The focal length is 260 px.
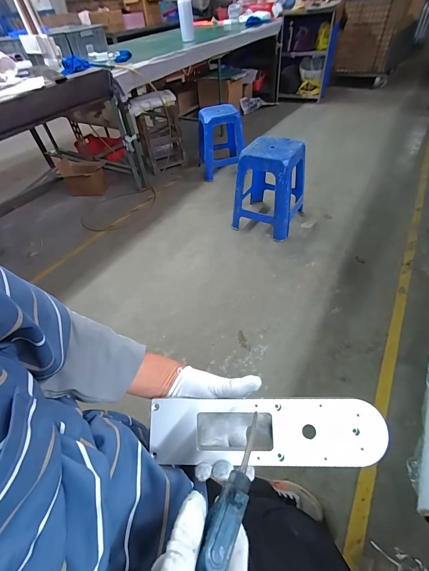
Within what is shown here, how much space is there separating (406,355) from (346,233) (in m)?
0.643

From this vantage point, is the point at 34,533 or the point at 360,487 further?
the point at 360,487

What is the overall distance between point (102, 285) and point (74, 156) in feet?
4.307

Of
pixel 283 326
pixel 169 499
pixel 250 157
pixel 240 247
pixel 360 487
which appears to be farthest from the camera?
pixel 240 247

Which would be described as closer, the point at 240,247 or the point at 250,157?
the point at 250,157

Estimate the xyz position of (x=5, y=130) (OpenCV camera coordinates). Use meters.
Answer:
(-0.902, -0.669, 1.117)

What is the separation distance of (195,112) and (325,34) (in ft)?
3.362

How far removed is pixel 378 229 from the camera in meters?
1.297

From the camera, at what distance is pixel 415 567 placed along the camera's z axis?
499 millimetres

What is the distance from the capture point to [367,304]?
106.4 cm

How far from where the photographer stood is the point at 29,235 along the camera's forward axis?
1.516 m

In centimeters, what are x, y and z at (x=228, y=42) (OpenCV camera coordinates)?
(8.6, -150.4, 160.4)

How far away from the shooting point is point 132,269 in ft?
4.612

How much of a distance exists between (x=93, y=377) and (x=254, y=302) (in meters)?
0.905

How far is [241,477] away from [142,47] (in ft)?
7.400

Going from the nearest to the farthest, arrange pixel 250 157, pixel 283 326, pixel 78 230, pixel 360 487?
pixel 360 487 → pixel 283 326 → pixel 250 157 → pixel 78 230

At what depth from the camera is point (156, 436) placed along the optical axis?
1.147 ft

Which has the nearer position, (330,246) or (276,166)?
(276,166)

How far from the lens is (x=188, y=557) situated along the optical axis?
0.193 meters

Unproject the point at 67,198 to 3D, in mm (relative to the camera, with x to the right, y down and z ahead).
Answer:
(-988, -586, 1747)

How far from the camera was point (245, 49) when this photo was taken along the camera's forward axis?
1.970 meters

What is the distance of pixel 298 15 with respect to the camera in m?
1.738

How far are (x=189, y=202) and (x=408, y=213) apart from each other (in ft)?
4.083
